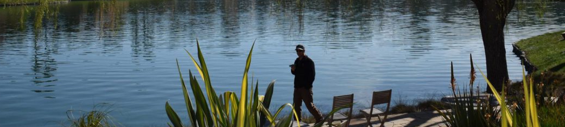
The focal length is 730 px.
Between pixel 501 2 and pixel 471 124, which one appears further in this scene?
pixel 501 2

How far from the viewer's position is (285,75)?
24389 millimetres

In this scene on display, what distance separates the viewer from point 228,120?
6311 mm

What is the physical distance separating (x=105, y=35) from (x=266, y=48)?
10.4 m

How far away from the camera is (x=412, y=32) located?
39.9 metres

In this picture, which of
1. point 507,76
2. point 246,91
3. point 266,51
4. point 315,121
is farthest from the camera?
point 266,51

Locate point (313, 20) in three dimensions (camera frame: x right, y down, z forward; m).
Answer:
(2.09, -2.83, 48.92)

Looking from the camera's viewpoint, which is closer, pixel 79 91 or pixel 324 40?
pixel 79 91

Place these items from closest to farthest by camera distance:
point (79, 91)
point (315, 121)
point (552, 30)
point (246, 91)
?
1. point (246, 91)
2. point (315, 121)
3. point (79, 91)
4. point (552, 30)

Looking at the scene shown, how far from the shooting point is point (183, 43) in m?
36.0

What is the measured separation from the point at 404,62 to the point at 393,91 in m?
6.76

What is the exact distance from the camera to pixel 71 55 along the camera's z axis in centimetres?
3066

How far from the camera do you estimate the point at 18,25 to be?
47.2m

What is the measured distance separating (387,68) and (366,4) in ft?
39.9

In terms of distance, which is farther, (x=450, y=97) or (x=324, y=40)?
(x=324, y=40)

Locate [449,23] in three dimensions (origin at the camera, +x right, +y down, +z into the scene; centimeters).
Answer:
(1025, -246, 4556)

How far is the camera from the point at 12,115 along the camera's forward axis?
1806cm

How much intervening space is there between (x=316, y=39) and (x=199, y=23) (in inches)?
583

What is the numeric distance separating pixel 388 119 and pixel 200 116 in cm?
743

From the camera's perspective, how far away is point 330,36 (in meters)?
37.5

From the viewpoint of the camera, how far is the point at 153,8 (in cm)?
7165

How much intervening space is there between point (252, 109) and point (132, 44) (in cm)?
3054

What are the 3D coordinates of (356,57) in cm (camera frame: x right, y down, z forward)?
(293, -25, 2910)
